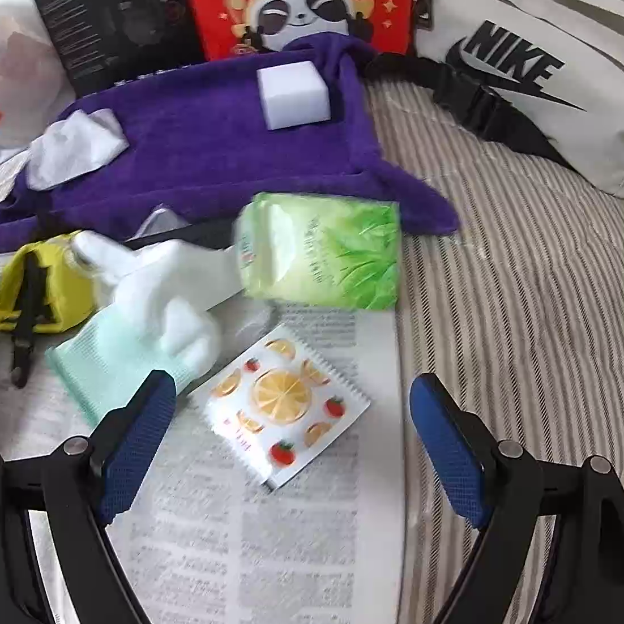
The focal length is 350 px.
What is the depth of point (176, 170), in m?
0.259
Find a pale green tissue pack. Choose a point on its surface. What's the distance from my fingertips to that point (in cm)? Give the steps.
Where the fingertips would meet: at (296, 378), depth ~ 12.9 cm
Pale green tissue pack: at (328, 252), depth ~ 16.1 cm
Forward = object depth - fingertip depth = 16.1 - 12.9 = 3.2 cm
Right of the fingertips ~ 1.5 cm
Down from the fingertips ~ -5.1 cm
Straight-line distance = sqrt(forward**2 + right**2 + down**2) = sqrt(3.2**2 + 1.5**2 + (-5.1)**2) = 6.2 cm
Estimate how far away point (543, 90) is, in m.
0.195
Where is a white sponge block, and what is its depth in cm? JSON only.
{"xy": [293, 90], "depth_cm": 24.1}
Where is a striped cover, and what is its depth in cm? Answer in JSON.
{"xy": [551, 316], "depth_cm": 16.4}
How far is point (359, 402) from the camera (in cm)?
15.5
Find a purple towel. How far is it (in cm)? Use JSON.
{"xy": [202, 152], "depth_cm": 26.6}
